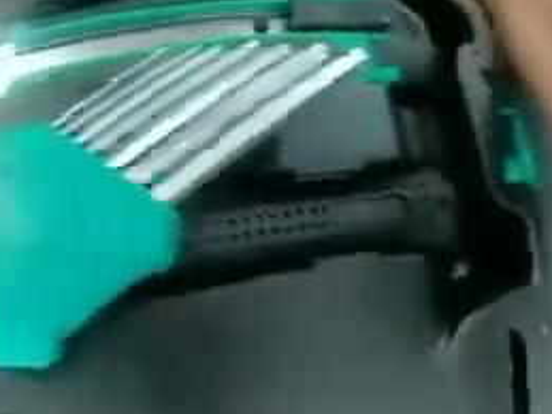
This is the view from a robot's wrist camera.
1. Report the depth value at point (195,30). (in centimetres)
approx. 12.2 cm
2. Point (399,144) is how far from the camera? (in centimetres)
approx. 13.2 cm
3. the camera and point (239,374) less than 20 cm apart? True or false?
true
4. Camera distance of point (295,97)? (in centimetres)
approx. 12.1 cm
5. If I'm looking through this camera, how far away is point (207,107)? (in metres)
approx. 0.113 m
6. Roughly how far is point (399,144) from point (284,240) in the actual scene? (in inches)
approx. 1.9 in
